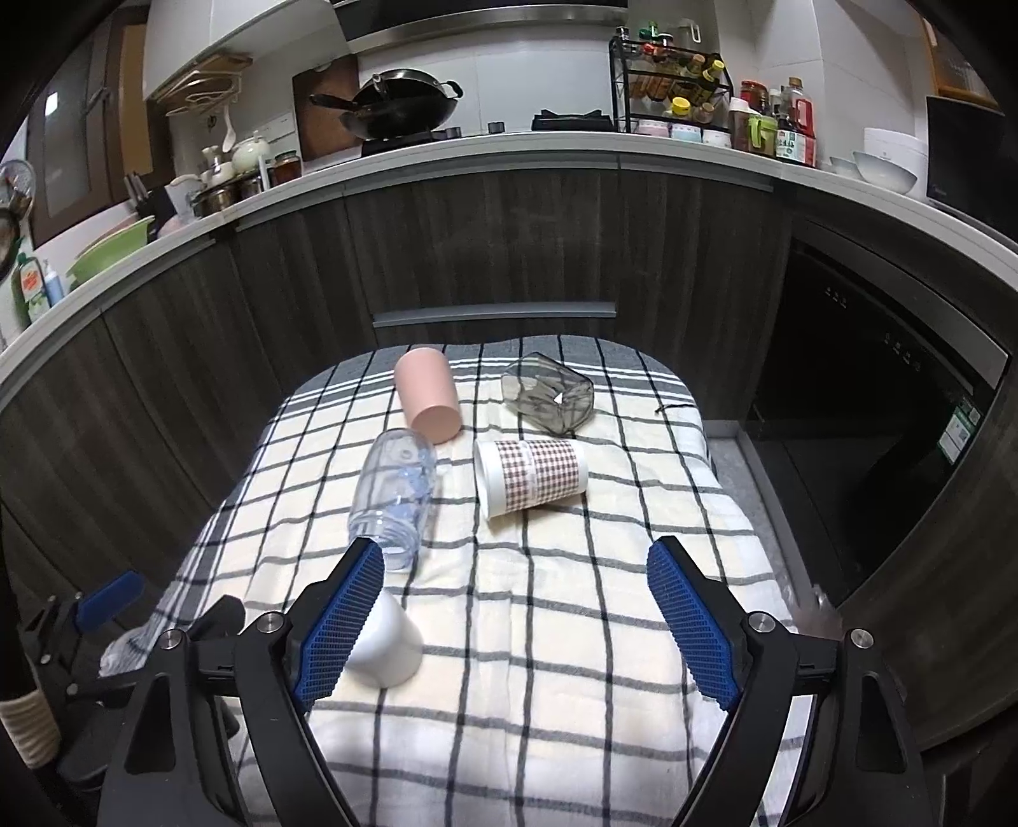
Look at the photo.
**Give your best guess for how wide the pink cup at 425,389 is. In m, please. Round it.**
approximately 0.06 m

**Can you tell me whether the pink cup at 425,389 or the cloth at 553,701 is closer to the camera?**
the cloth

